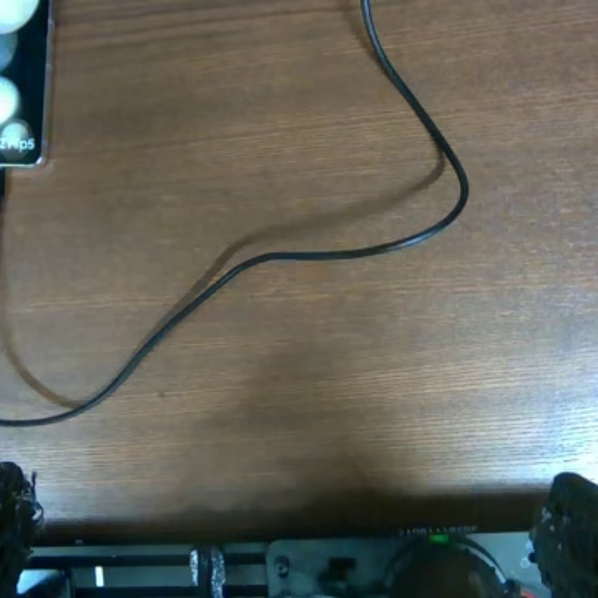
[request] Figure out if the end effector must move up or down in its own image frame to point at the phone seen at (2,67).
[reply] Up
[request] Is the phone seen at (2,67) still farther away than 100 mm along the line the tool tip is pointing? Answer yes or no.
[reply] Yes
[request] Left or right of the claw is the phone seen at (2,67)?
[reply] Left
